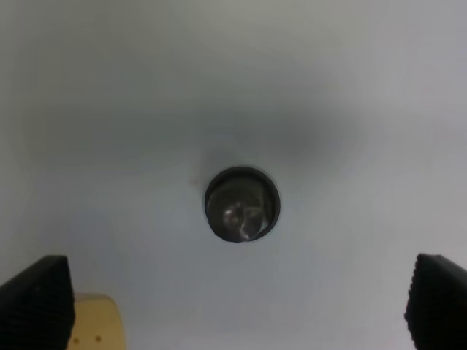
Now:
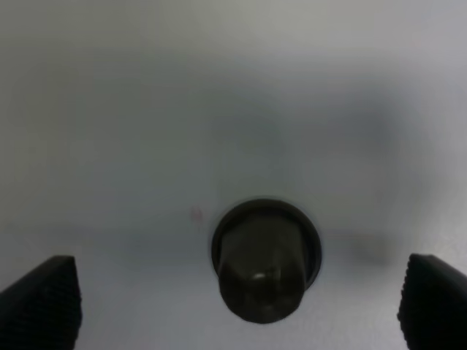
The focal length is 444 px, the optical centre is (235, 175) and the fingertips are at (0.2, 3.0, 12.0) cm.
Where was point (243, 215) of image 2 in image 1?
[225, 177]
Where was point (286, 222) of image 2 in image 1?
[253, 181]
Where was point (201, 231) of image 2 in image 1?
[196, 189]
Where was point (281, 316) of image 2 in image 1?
[249, 236]
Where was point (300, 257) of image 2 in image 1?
[261, 199]
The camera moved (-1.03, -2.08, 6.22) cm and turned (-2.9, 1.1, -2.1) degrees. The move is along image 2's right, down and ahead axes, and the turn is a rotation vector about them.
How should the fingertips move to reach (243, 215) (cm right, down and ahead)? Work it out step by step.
Same point in image 1: (225, 177)
Lens distortion: small
With the camera's turn undone = (225, 177) rotated by (2.9, -1.1, 2.1) degrees = (217, 154)
Parallax in y = 154 − 215 = -61 px
Pixels from centre = 154 − 175 = -21 px
Depth = (focal length × move down − pixels from centre × move ahead) ÷ parallax = (444 × (-2.08) − (-21) × 6.22) ÷ (-61) = (-923.52 − (-130.62)) ÷ (-61) = -792.9 ÷ (-61) = 13.0 cm
Right of the camera = (x − centre x) × depth ÷ focal length = (243 − 235) × 13.0 ÷ 444 = 0.2 cm
Down from the camera = (y − centre y) × depth ÷ focal length = (215 − 175) × 13.0 ÷ 444 = 1.2 cm
Offset = (right, down, depth) − fingertips = (0.2, 1.2, 13.0) − (0.2, 3.0, 12.0) = (0.0, -1.8, 1.0) cm
Between the fingers? no
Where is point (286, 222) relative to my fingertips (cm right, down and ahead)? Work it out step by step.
Same point in image 1: (253, 181)
Lens distortion: small
With the camera's turn undone = (253, 181) rotated by (2.9, -1.1, 2.1) degrees = (245, 159)
Parallax in y = 159 − 222 = -63 px
Pixels from centre = 159 − 175 = -16 px
Depth = (focal length × move down − pixels from centre × move ahead) ÷ parallax = (444 × (-2.08) − (-16) × 6.22) ÷ (-63) = (-923.52 − (-99.52)) ÷ (-63) = -824 ÷ (-63) = 13.1 cm
Right of the camera = (x − centre x) × depth ÷ focal length = (286 − 235) × 13.1 ÷ 444 = 1.5 cm
Down from the camera = (y − centre y) × depth ÷ focal length = (222 − 175) × 13.1 ÷ 444 = 1.4 cm
Offset = (right, down, depth) − fingertips = (1.5, 1.4, 13.1) − (0.2, 3.0, 12.0) = (1.3, -1.6, 1.1) cm
Between the fingers? no
